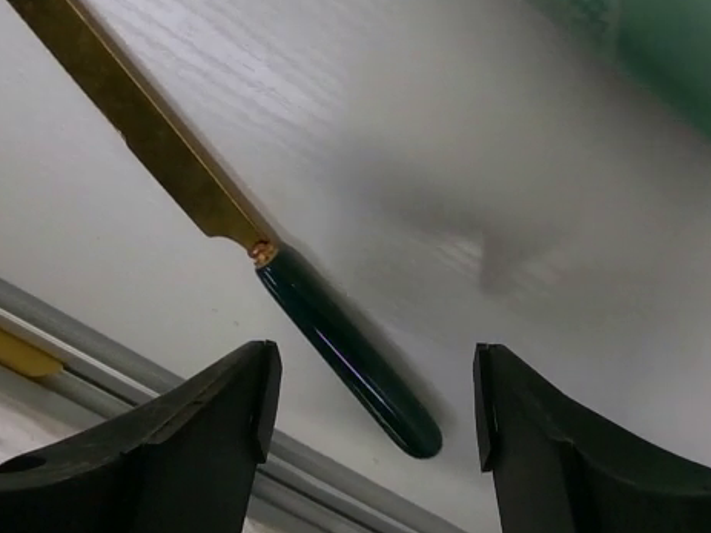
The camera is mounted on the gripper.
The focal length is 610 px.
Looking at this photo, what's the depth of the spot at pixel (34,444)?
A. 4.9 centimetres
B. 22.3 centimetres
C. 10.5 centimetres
B
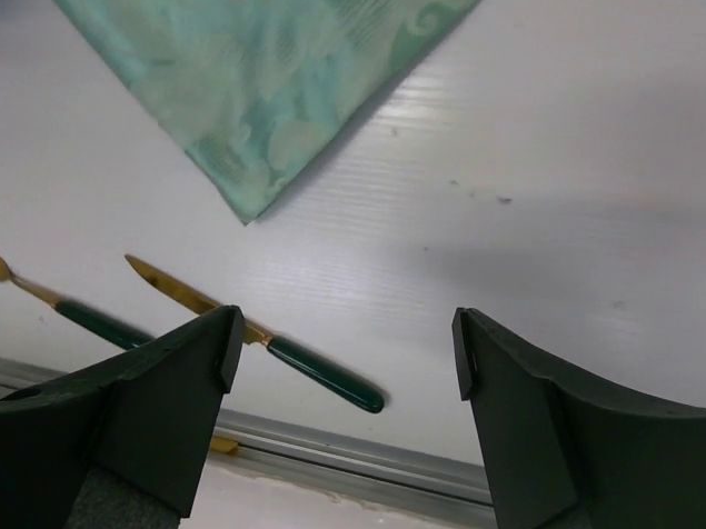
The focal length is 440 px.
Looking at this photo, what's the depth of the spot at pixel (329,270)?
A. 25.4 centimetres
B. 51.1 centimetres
A
